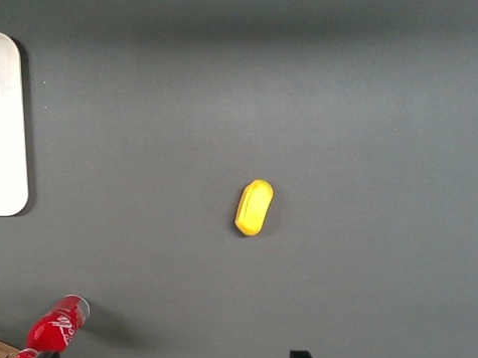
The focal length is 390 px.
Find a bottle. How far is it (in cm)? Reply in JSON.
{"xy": [54, 330], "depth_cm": 51.5}
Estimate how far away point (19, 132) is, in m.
0.581
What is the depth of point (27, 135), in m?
0.585
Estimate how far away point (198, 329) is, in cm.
63.6
